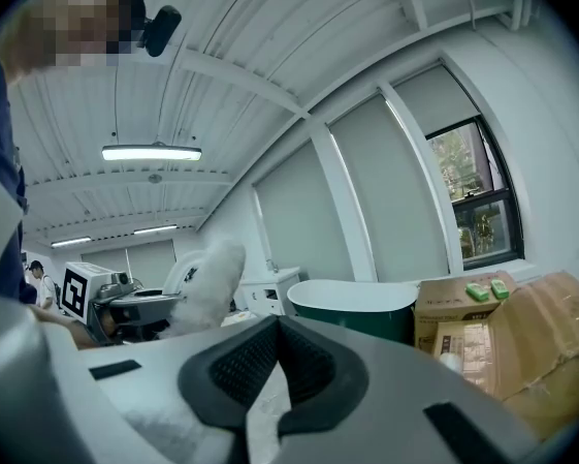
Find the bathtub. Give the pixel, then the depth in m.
(x=354, y=303), 1.50 m
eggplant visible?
No.
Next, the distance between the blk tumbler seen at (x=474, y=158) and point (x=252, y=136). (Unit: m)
I don't see the blk tumbler anywhere in the frame.
